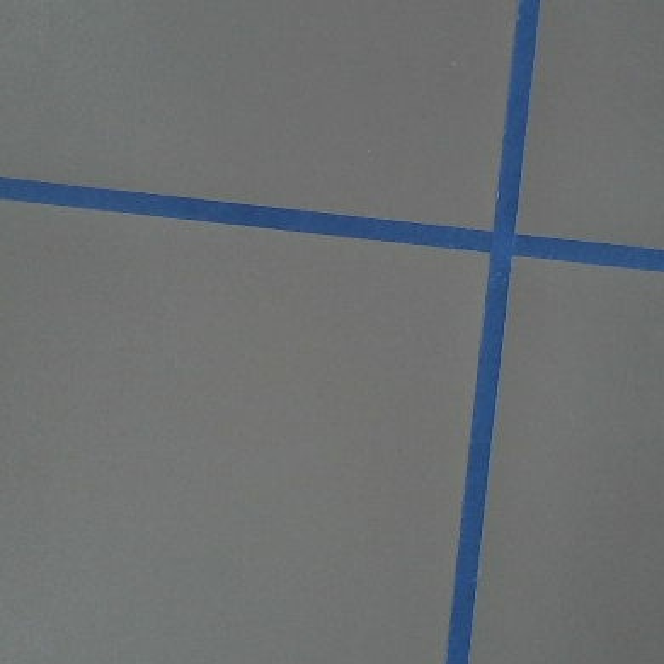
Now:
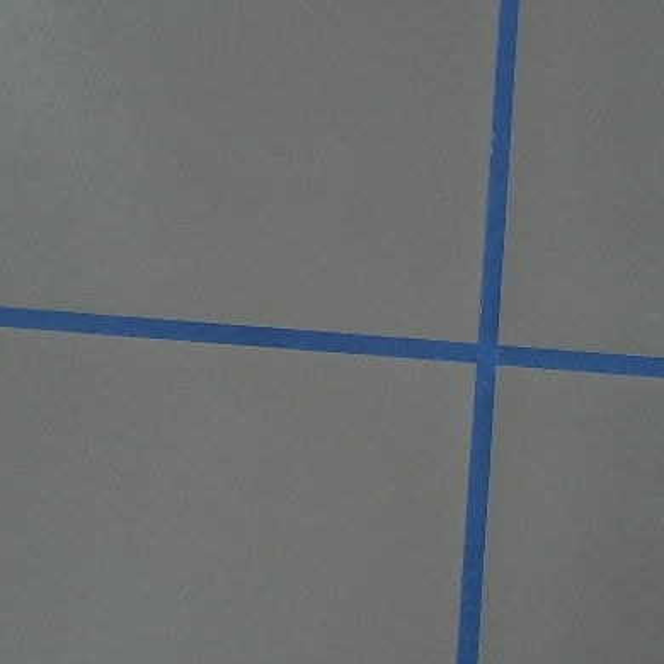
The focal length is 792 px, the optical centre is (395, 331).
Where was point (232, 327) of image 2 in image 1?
[226, 205]
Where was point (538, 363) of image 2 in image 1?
[558, 255]
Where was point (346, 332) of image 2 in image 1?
[350, 215]
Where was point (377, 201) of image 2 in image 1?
[388, 71]
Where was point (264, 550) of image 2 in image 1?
[256, 445]
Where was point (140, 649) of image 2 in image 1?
[123, 543]
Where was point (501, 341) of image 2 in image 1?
[518, 230]
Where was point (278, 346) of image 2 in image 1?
[275, 227]
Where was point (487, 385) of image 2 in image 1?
[502, 277]
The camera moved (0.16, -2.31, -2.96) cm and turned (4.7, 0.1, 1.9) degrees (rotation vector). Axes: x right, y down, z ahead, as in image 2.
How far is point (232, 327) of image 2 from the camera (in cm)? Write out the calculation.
Same point in image 1: (226, 205)
Lens distortion: small
Without the rotation = (226, 205) rotated by (-4.7, -0.1, -1.9) degrees = (223, 276)
Disparity in y = 276 − 327 = -51 px
Pixels from centre = 276 − 331 = -55 px
Depth = (focal length × move down − pixels from centre × move ahead) ÷ disparity = (792 × (-2.31) − (-55) × (-2.96)) ÷ (-51) = (-1829.52 − 162.8) ÷ (-51) = -1992.32 ÷ (-51) = 39.1 cm
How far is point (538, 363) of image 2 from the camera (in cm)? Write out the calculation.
Same point in image 1: (558, 255)
Lens distortion: small
Without the rotation = (558, 255) rotated by (-4.7, -0.1, -1.9) degrees = (554, 315)
Disparity in y = 315 − 363 = -48 px
Pixels from centre = 315 − 331 = -16 px
Depth = (focal length × move down − pixels from centre × move ahead) ÷ disparity = (792 × (-2.31) − (-16) × (-2.96)) ÷ (-48) = (-1829.52 − 47.36) ÷ (-48) = -1876.88 ÷ (-48) = 39.1 cm
